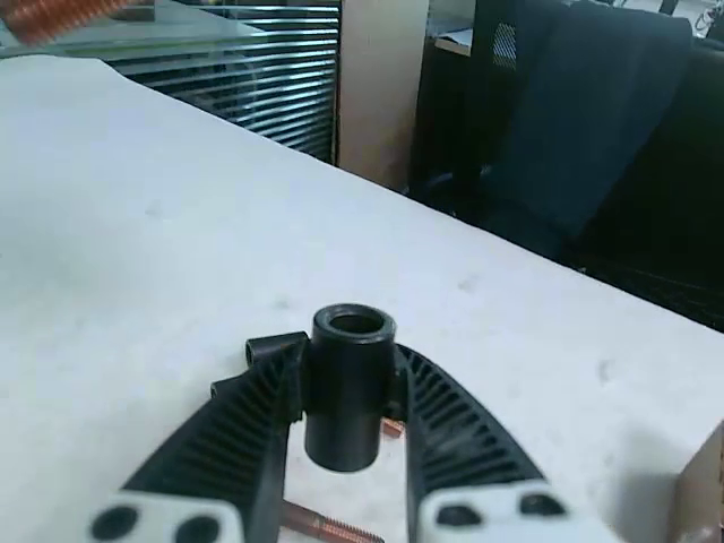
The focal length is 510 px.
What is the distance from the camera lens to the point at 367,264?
390 mm

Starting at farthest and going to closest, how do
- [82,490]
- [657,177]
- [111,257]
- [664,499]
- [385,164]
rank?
1. [385,164]
2. [657,177]
3. [111,257]
4. [664,499]
5. [82,490]

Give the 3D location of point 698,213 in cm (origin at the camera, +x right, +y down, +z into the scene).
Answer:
(28.2, -4.2, 42.6)

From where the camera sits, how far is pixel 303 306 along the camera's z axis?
33.8cm

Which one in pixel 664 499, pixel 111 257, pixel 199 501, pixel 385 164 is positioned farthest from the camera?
pixel 385 164

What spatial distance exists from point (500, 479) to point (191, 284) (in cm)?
28.7

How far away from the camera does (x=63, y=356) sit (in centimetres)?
27.1

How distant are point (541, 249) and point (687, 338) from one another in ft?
0.417

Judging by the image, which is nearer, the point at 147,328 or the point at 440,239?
the point at 147,328

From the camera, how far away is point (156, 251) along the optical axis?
361mm

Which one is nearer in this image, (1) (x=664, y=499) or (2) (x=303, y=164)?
(1) (x=664, y=499)

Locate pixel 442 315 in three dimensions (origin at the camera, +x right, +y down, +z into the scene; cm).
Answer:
(5.9, 3.5, 35.3)

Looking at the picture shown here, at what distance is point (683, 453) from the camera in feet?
0.941

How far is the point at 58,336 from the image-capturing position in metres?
0.282

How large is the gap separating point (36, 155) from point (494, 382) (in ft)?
1.379

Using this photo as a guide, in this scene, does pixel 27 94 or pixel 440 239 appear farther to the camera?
pixel 27 94

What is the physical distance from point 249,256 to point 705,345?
0.338 m

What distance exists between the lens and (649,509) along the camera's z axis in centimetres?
25.3

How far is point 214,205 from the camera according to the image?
1.402 feet

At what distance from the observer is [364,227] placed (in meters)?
0.436

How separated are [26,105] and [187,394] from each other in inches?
17.09

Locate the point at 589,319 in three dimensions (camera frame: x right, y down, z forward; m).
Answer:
(0.171, 0.041, 0.378)

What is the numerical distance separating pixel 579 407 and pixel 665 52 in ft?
0.844
